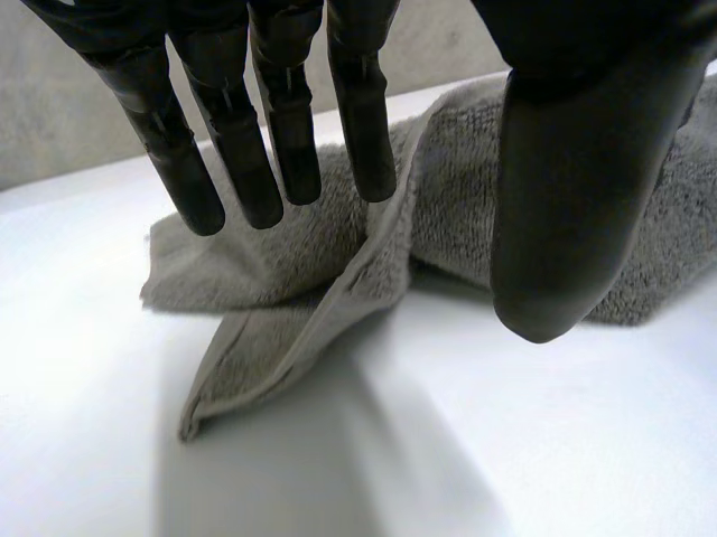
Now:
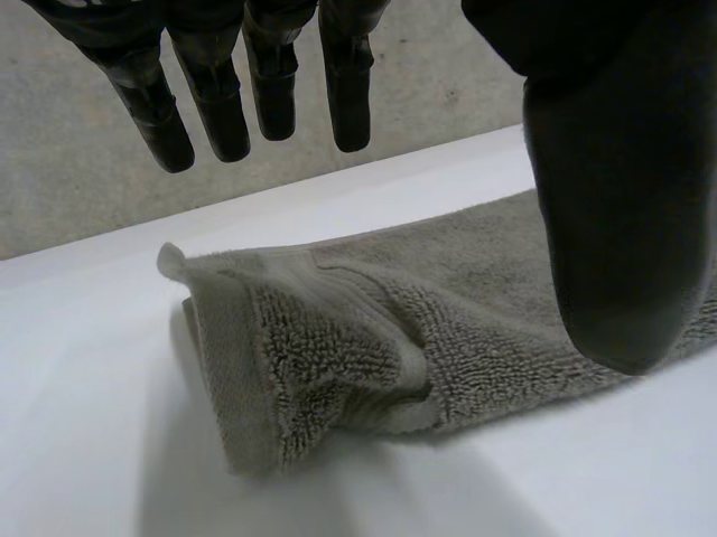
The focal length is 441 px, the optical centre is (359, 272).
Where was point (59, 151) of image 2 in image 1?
[93, 83]
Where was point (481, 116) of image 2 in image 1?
[480, 59]
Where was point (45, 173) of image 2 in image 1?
[81, 103]
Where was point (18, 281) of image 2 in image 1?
[66, 196]
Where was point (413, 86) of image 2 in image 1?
[415, 28]
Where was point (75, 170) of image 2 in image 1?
[107, 101]
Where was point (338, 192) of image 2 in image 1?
[338, 129]
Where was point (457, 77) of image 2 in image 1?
[458, 19]
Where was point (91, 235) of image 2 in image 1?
[122, 160]
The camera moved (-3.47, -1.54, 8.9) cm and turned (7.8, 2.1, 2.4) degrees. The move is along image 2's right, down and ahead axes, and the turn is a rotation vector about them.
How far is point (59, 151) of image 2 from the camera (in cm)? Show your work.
In image 1: (93, 83)
Lens distortion: small
Corrected for the turn = (93, 83) rotated by (-7.8, -2.1, -2.4) degrees = (77, 158)
Shift in x = 77 - 59 = 18 px
Pixels from centre = 77 - 359 = -282 px
Depth = (focal length × move right - pixels from centre × move ahead) / shift = (441 × (-3.47) - (-282) × 8.9) / 18 = (-1530.27 - (-2509.8)) / 18 = 979.53 / 18 = 54.4 cm
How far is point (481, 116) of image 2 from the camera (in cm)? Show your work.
In image 1: (480, 59)
Lens distortion: small
Corrected for the turn = (480, 59) rotated by (-7.8, -2.1, -2.4) degrees = (450, 126)
Shift in x = 450 - 481 = -31 px
Pixels from centre = 450 - 359 = 91 px
Depth = (focal length × move right - pixels from centre × move ahead) / shift = (441 × (-3.47) - 91 × 8.9) / (-31) = (-1530.27 - 809.9) / (-31) = -2340.17 / (-31) = 75.5 cm
